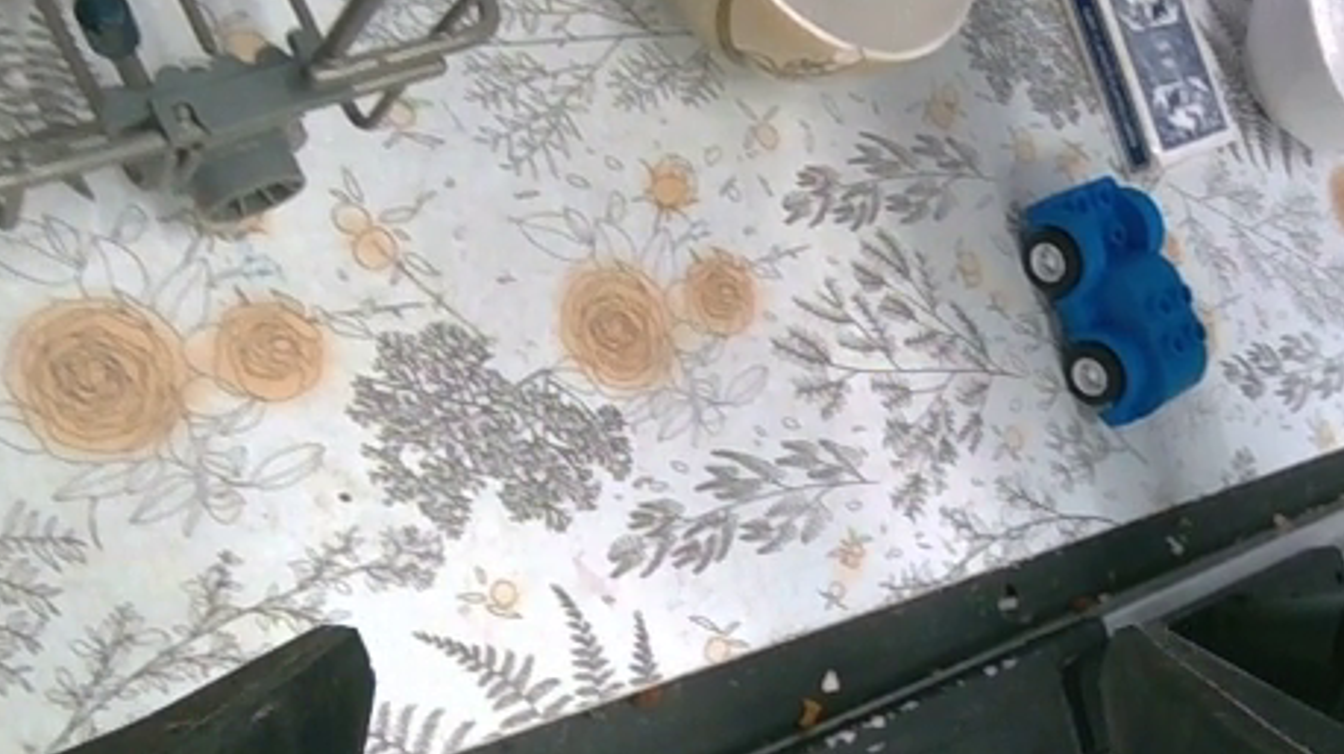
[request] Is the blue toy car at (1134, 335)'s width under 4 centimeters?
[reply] Nope.
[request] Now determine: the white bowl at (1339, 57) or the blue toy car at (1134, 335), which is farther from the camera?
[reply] The white bowl.
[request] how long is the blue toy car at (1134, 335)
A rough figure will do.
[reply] Approx. 0.09 meters.
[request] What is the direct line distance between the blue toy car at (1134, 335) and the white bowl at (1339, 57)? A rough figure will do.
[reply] Approx. 0.25 meters.
